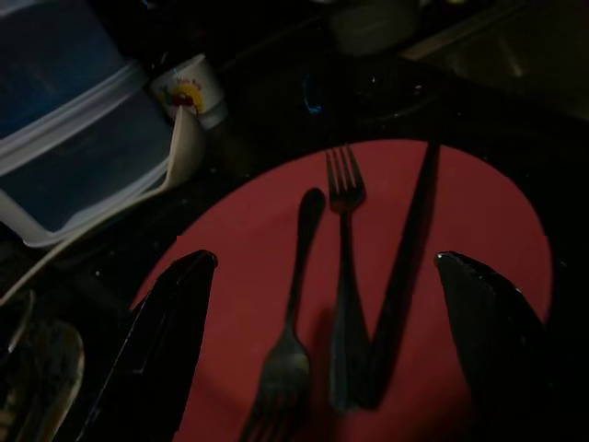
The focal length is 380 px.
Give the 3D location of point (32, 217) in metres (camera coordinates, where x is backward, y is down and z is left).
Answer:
(-0.379, 0.002, 0.266)

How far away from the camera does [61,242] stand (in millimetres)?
392

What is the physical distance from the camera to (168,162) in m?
0.375

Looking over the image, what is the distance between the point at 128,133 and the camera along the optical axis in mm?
424

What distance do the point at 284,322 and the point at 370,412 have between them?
0.062 m

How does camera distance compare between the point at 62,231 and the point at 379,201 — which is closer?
the point at 379,201

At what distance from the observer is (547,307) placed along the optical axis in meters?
0.127

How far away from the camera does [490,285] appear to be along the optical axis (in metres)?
0.082

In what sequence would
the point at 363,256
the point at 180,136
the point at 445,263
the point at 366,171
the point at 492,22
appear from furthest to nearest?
the point at 492,22, the point at 180,136, the point at 366,171, the point at 363,256, the point at 445,263

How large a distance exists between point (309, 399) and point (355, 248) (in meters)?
0.082

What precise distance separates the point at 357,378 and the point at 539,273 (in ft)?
0.255

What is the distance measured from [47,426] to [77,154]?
0.269 m

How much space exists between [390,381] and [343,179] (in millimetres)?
141

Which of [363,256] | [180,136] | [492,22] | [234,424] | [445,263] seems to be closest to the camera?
[445,263]

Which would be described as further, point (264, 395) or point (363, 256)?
point (363, 256)

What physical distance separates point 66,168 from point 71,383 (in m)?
0.245

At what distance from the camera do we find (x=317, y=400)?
0.143m

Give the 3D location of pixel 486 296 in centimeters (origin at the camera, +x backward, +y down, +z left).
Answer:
(-8.2, 1.8, -4.2)

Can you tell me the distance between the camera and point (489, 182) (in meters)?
0.185

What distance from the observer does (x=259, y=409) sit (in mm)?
151

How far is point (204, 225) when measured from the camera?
26.4cm

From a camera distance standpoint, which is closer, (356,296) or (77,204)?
(356,296)

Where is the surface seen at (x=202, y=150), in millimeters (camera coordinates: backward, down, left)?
(-397, -69, 99)
